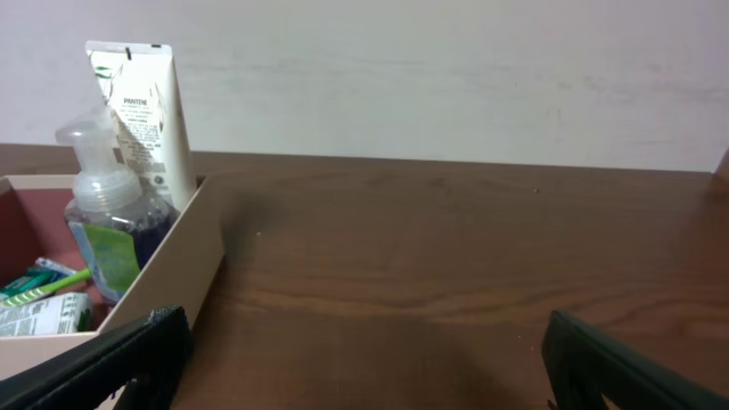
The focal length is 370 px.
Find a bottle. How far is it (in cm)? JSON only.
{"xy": [117, 216], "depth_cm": 26.9}
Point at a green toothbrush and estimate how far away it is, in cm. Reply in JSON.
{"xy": [31, 295], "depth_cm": 31.2}
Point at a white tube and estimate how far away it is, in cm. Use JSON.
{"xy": [134, 73], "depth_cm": 27.6}
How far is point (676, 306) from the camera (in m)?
0.34
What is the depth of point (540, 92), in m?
0.56
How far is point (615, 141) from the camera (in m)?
0.59
